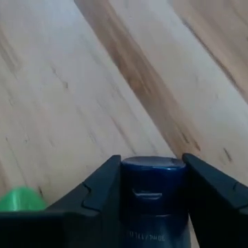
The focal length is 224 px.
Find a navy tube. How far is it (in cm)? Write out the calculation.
Location: (151, 180)
Opposite edges: (120, 202), (186, 202)
Size in the image = 186 - 120 = 66 px
Actual size ≈ 2.6 cm
Distance from the camera = focal length × actual size / size in the image = 224 × 2.6 / 66 = 8.8 cm
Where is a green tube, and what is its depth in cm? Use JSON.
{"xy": [18, 200], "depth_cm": 10.4}
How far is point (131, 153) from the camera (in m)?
0.118
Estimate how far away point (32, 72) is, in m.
0.135
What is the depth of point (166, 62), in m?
0.121
